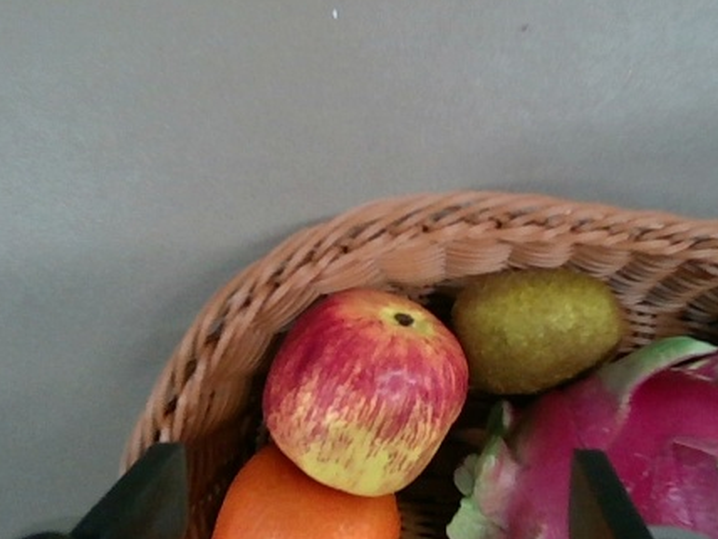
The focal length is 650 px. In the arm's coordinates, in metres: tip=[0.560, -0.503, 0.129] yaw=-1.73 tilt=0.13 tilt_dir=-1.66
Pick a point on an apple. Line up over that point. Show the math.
Apple: pixel (366, 392)
Going straight down, the gripper lands at: (369, 420)
Gap right in the picture: about -0.002 m
Gap up in the picture: about 0.010 m
Picture right, in the arm's axes = (cos(yaw), sin(yaw)) = (cos(-1.73), sin(-1.73)) = (-0.159, -0.987)
Picture up, in the arm's axes = (-sin(yaw), cos(yaw)) = (0.987, -0.159)
Move = gap right * picture right + gap up * picture up = -0.002 * (-0.159, -0.987) + 0.010 * (0.987, -0.159) = (0.010, 0.000) m
Goal = tip + move = (0.560, -0.503) + (0.010, 0.000) = (0.570, -0.503) m
Length of the move = sqrt(0.010^2 + 0.000^2) = 0.010 m
Lined up already (within 0.02 m)? 0.010 < 0.02, so yes
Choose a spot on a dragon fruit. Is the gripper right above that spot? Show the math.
Dragon fruit: pixel (681, 460)
Going straight down, the gripper lands at: (369, 420)
Gap right in the picture: about 0.100 m
Gap up in the picture: about -0.015 m
Picture right, in the arm's axes = (cos(yaw), sin(yaw)) = (cos(-1.73), sin(-1.73)) = (-0.159, -0.987)
Picture up, in the arm's axes = (-sin(yaw), cos(yaw)) = (0.987, -0.159)
Move = gap right * picture right + gap up * picture up = 0.100 * (-0.159, -0.987) + (-0.015) * (0.987, -0.159) = (-0.031, -0.096) m
Goal = tip + move = (0.560, -0.503) + (-0.031, -0.096) = (0.529, -0.599) m
Length of the move = sqrt((-0.031)^2 + (-0.096)^2) = 0.101 m
Lined up (within 0.02 m)? 0.101 >= 0.02, so no
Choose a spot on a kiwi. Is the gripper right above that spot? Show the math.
Kiwi: pixel (539, 328)
Going straight down, the gripper lands at: (369, 420)
Gap right in the picture: about 0.063 m
Gap up in the picture: about 0.023 m
Picture right, in the arm's axes = (cos(yaw), sin(yaw)) = (cos(-1.73), sin(-1.73)) = (-0.159, -0.987)
Picture up, in the arm's axes = (-sin(yaw), cos(yaw)) = (0.987, -0.159)
Move = gap right * picture right + gap up * picture up = 0.063 * (-0.159, -0.987) + 0.023 * (0.987, -0.159) = (0.013, -0.066) m
Goal = tip + move = (0.560, -0.503) + (0.013, -0.066) = (0.573, -0.569) m
Length of the move = sqrt(0.013^2 + (-0.066)^2) = 0.067 m
Lined up (within 0.02 m)? 0.067 >= 0.02, so no
